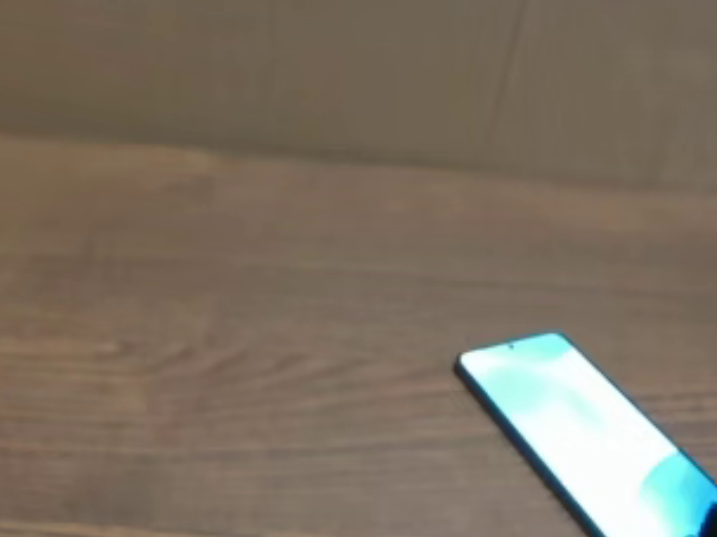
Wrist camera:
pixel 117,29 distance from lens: 59.0 centimeters
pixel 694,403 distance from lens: 44.5 centimeters
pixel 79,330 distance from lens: 42.6 centimeters
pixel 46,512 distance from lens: 32.4 centimeters
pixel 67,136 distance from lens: 63.7 centimeters
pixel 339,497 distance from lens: 35.4 centimeters
